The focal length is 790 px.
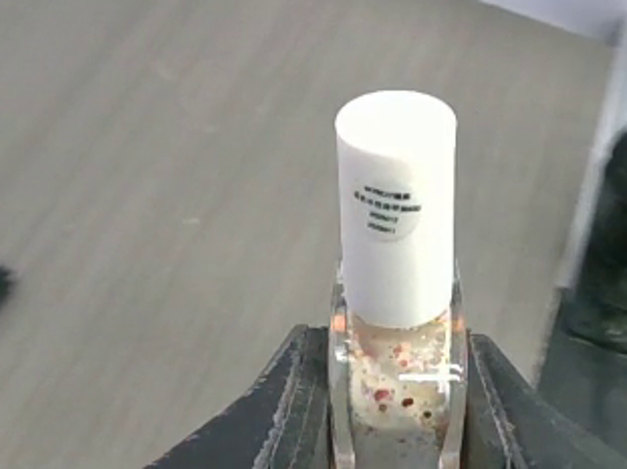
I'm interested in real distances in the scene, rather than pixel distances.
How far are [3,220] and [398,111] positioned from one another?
1.893ft

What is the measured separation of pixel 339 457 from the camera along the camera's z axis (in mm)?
122

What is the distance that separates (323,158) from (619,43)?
14.08 inches

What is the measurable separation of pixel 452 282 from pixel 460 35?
2.328ft

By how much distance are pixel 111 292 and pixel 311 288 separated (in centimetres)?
14.5

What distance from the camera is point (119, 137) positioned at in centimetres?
67.8

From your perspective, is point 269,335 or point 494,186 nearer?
point 269,335

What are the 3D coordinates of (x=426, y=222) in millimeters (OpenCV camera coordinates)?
(15, -2, 101)

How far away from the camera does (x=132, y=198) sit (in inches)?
25.39

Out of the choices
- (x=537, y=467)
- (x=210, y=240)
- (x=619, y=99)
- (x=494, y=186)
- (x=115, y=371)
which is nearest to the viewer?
(x=537, y=467)

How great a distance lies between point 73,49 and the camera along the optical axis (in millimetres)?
731

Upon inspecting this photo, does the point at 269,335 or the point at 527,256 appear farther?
the point at 527,256

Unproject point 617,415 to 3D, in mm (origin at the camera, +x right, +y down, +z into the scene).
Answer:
(224, 134, 558)

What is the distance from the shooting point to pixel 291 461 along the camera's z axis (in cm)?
9.0

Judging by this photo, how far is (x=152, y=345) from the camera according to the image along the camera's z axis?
57.5cm

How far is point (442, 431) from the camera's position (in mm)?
115

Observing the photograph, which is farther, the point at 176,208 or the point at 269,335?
the point at 176,208

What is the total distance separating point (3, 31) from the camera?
73.7cm

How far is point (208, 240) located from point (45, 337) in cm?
13.5

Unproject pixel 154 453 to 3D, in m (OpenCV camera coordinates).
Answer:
(-0.103, 0.144, 0.532)

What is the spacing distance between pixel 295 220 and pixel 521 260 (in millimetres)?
186

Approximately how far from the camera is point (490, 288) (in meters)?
0.62

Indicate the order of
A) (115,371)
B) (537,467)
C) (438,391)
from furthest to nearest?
(115,371), (438,391), (537,467)
